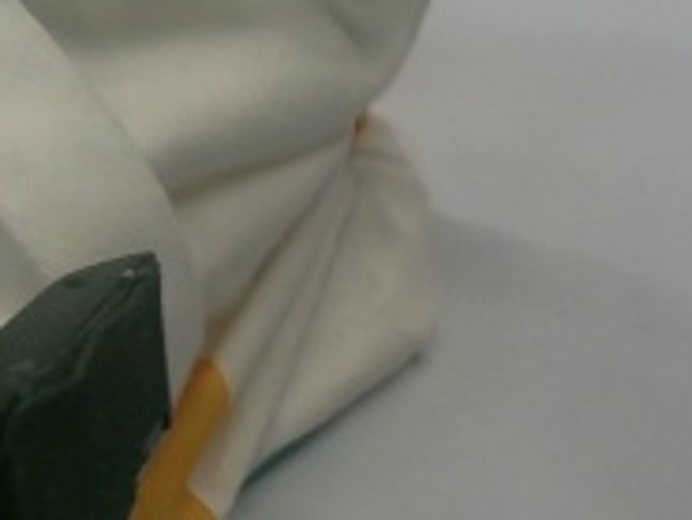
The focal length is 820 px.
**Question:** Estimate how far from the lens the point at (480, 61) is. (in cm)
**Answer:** approx. 24.7 cm

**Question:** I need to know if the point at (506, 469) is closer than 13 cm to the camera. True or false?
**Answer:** false

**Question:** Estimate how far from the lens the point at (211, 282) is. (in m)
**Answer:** approx. 0.150 m

